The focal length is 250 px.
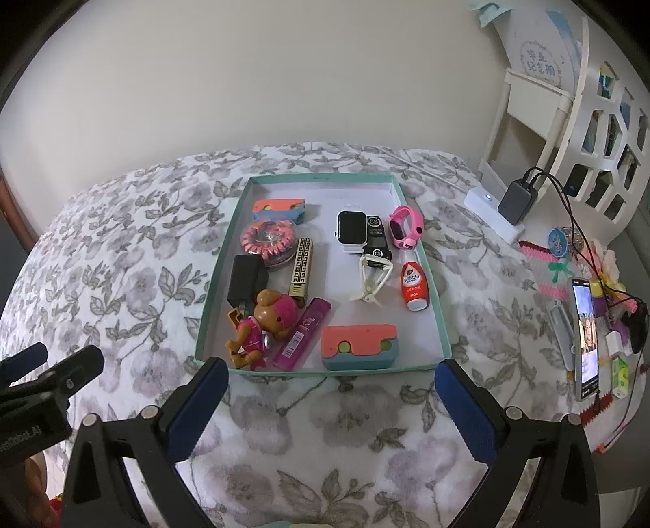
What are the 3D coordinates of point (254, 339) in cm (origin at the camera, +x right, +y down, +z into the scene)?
(-6.5, 4.7, 20.8)

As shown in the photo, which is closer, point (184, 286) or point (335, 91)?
point (184, 286)

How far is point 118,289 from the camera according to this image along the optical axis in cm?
27.1

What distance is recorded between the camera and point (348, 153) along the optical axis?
46.7 centimetres

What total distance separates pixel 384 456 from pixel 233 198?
41.3 centimetres

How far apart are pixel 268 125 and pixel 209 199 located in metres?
0.248

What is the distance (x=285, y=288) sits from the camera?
0.273 m

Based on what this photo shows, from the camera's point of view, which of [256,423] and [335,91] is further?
[335,91]

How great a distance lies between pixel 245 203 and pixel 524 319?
0.424 metres

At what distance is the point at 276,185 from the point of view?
372mm

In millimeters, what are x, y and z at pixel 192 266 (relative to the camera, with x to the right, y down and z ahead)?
(-181, -26, 294)

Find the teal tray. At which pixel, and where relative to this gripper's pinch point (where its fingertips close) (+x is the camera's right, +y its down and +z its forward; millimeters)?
(435,305), offset (107, -17, 111)

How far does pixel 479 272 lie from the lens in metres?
0.294

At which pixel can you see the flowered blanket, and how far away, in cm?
(122, 284), 27.6 cm

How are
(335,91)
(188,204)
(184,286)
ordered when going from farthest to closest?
(335,91) → (188,204) → (184,286)

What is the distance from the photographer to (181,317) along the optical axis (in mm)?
252

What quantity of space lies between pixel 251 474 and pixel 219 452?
35 mm

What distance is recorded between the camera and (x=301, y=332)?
0.232 metres

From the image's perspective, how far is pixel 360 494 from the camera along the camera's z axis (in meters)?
0.157
